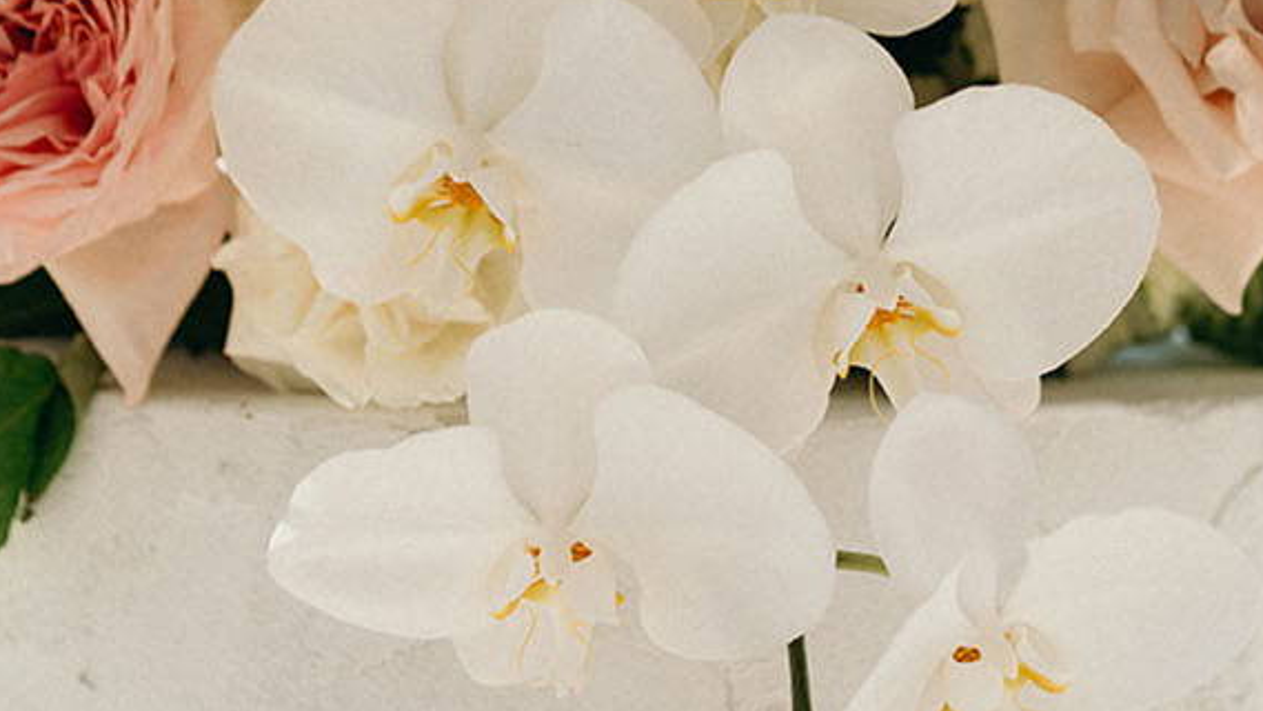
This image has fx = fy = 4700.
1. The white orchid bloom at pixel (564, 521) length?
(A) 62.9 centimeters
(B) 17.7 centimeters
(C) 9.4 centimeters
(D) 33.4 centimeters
(C)
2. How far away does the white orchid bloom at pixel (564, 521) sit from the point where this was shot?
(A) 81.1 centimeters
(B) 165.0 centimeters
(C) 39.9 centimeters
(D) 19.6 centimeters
(A)
